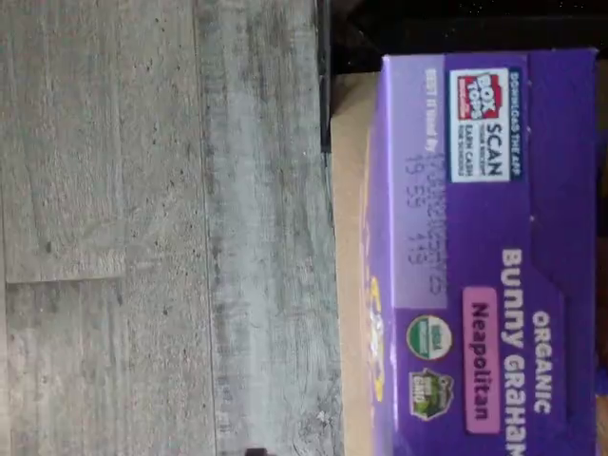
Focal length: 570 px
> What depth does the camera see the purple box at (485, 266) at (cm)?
12.5 centimeters
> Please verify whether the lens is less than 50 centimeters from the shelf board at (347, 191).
yes
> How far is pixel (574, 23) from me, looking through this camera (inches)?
10.8 inches
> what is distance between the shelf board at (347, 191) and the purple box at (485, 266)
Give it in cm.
20.7 centimeters
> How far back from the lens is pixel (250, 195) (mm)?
403 millimeters
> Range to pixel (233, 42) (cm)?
40.6 centimeters
